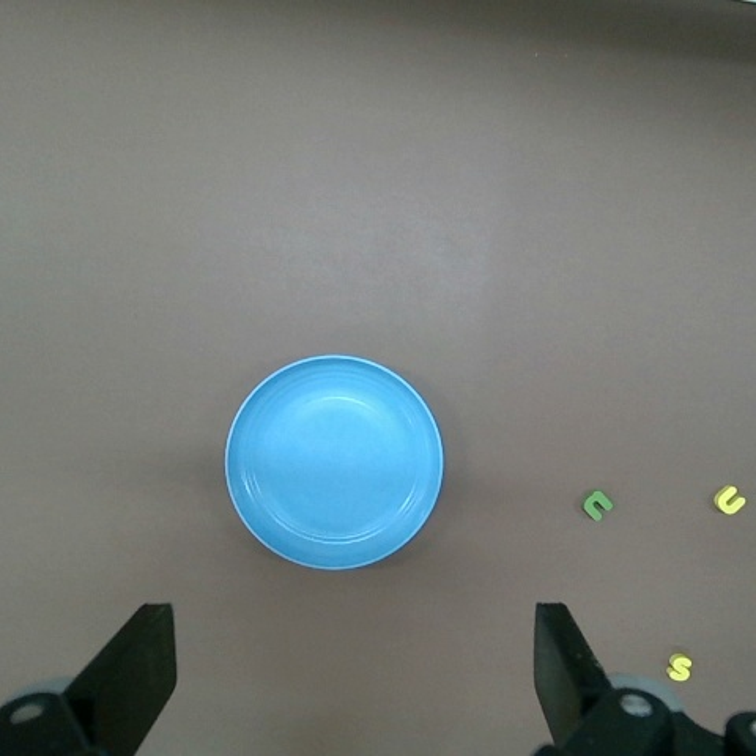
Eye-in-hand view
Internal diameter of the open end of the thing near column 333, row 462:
19 cm
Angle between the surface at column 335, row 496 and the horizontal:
2 degrees
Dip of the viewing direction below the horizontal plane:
86 degrees
